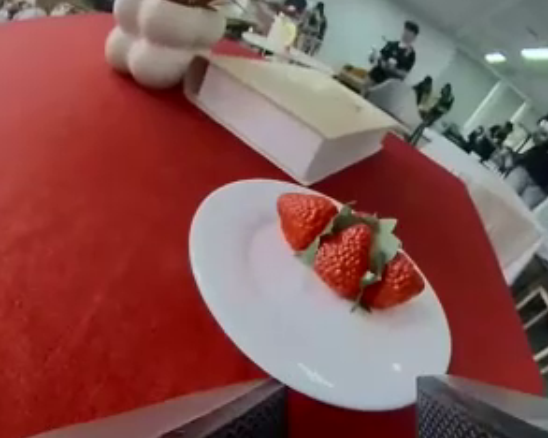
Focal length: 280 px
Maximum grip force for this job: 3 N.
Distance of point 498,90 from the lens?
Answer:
333.7 centimetres.
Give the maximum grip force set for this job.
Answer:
3 N
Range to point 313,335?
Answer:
12.0 centimetres.
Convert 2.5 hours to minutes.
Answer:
150 minutes
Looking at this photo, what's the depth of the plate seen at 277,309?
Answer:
12.6 centimetres.
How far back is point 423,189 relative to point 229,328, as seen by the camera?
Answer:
23.2 centimetres.
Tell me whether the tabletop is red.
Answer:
Yes, the tabletop is red.
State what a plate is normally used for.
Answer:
Holding or serving food.
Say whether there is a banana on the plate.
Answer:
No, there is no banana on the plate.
